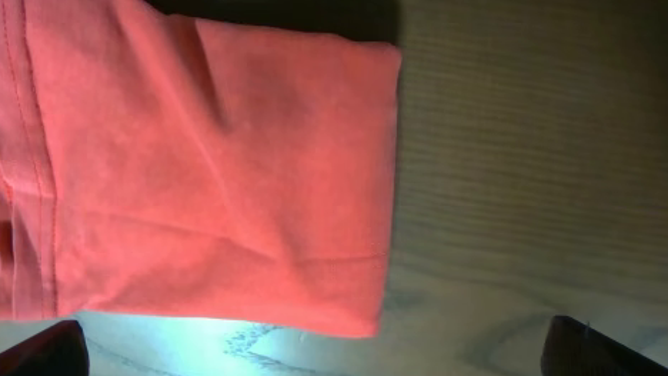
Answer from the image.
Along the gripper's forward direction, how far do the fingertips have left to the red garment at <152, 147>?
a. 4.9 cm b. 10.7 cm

b

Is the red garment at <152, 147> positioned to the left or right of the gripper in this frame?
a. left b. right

a

